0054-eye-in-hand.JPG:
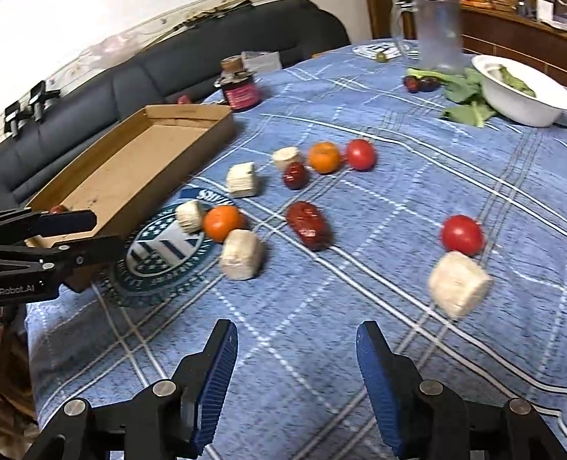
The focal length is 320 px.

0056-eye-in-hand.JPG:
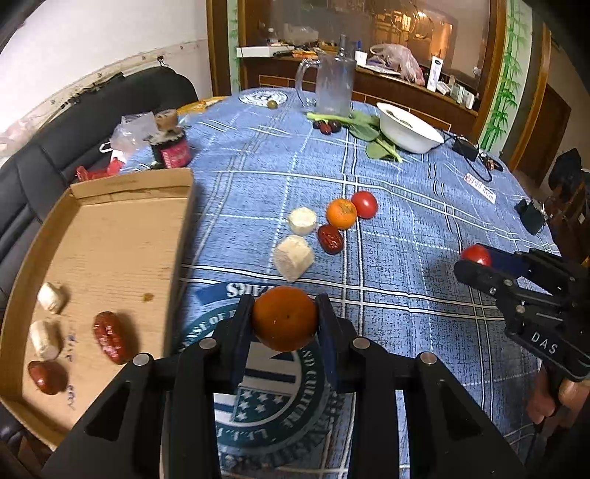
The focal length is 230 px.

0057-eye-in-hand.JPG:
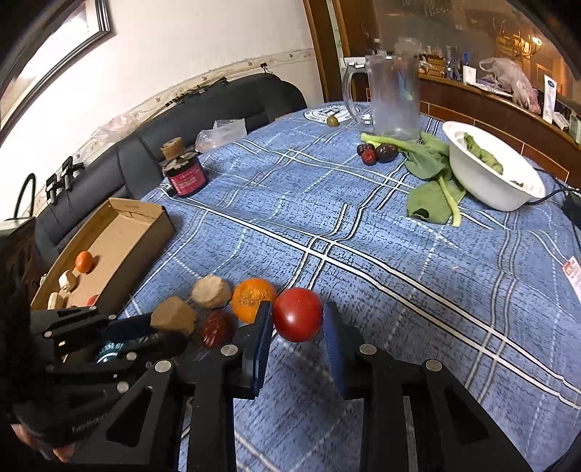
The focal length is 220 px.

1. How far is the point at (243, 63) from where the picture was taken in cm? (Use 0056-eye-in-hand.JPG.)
95.9 centimetres.
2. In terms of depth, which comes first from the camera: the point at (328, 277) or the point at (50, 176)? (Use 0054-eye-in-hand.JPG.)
The point at (328, 277).
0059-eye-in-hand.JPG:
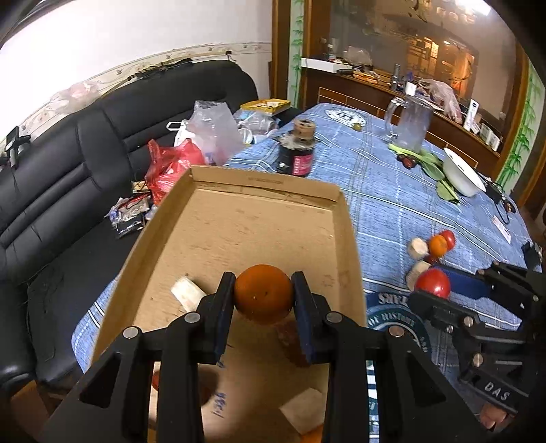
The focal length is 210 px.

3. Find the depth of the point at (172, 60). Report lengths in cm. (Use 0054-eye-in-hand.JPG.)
109.7 centimetres.
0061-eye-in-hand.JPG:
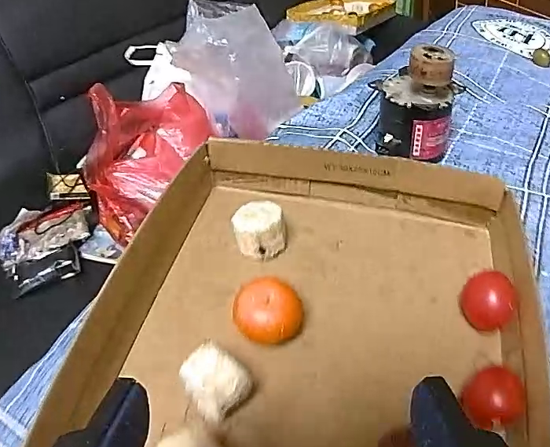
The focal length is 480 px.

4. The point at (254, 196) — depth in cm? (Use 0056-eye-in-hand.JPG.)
26.4 centimetres.
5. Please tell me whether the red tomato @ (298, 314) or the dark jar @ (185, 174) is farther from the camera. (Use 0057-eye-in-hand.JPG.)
The dark jar.
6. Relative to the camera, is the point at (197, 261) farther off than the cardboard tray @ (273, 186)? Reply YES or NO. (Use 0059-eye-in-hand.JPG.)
NO.
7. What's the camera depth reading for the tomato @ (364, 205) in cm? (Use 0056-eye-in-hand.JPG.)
23.5 centimetres.
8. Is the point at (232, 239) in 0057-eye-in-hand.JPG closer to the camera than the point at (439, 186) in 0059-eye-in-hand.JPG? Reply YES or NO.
YES.
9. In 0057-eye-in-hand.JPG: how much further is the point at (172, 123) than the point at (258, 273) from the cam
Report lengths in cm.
66.6 centimetres.
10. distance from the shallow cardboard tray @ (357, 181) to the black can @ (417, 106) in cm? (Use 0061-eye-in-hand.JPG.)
7.8 centimetres.
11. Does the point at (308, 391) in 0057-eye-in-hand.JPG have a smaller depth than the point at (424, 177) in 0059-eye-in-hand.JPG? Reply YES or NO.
YES.
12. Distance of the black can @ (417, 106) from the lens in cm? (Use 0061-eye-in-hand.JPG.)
33.1 centimetres.
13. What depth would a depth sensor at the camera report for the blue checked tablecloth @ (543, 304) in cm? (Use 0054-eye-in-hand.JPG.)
15.6 centimetres.
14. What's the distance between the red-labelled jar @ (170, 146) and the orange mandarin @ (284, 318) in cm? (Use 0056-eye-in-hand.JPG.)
28.7 centimetres.
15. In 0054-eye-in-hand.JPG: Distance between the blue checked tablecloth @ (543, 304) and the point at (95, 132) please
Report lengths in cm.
138.4 centimetres.
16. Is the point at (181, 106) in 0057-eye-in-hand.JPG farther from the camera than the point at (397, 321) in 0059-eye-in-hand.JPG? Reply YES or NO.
YES.
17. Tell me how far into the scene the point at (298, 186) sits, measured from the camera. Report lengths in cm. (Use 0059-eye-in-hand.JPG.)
26.2 centimetres.
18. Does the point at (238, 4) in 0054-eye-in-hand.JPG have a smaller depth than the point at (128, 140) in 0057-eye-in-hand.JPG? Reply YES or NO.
NO.
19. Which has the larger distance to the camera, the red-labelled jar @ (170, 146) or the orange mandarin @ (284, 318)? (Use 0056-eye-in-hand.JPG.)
The red-labelled jar.
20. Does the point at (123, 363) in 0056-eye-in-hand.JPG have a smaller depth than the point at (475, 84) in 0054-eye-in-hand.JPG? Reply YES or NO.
YES.
